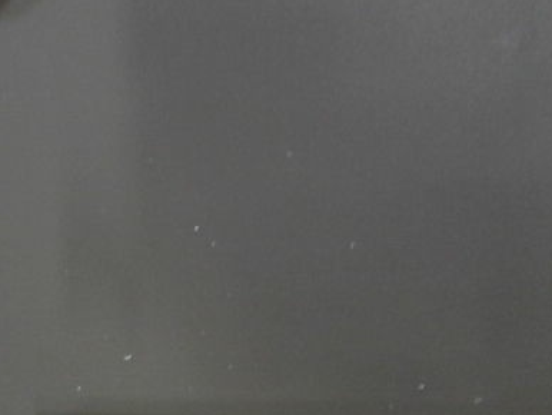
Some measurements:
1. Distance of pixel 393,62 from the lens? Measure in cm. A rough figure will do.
Depth: 30 cm.
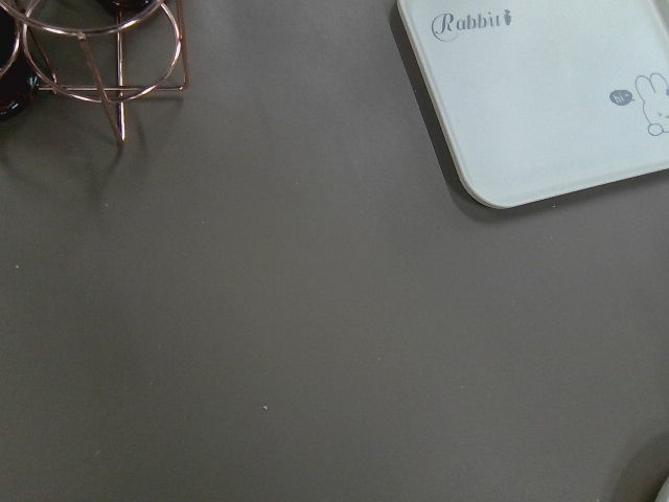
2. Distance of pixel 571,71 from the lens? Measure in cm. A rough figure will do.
Depth: 45 cm.
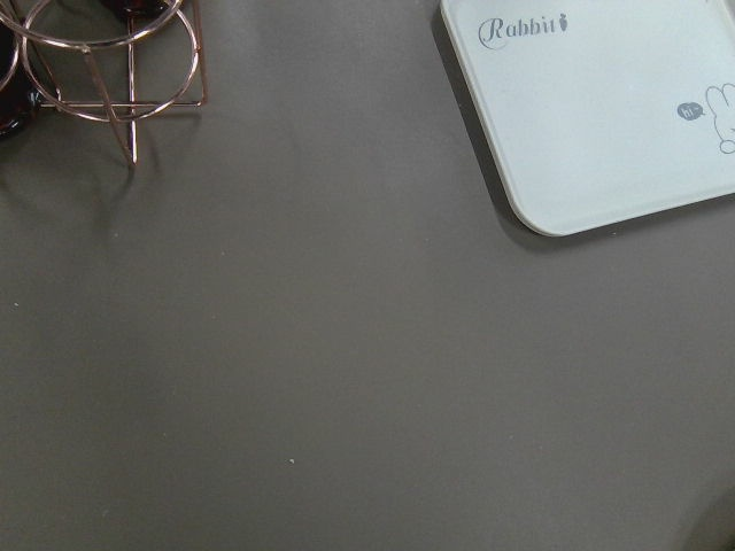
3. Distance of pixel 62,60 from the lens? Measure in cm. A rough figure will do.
Depth: 33 cm.
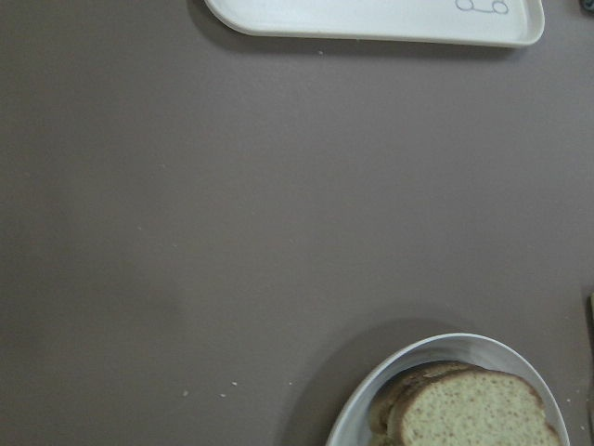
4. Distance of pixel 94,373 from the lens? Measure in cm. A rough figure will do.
Depth: 23 cm.
